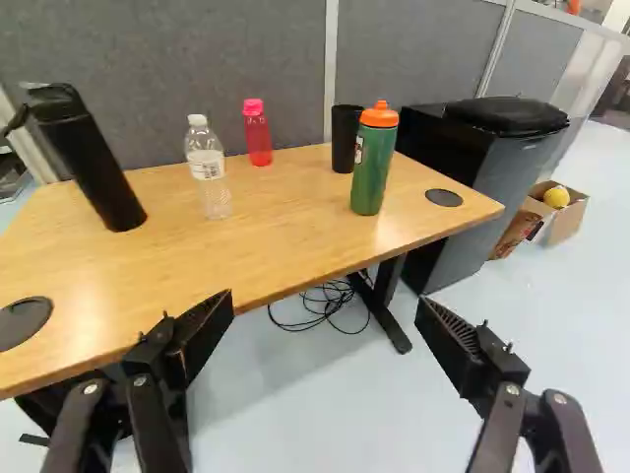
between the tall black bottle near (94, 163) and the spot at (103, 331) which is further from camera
the tall black bottle near (94, 163)
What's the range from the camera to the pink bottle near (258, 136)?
67.2 cm
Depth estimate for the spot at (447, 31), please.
87.8 cm
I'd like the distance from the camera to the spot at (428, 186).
65.4 cm
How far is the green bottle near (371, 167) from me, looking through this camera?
46.3 cm
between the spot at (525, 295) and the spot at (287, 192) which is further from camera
the spot at (525, 295)
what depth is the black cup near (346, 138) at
63.4 cm
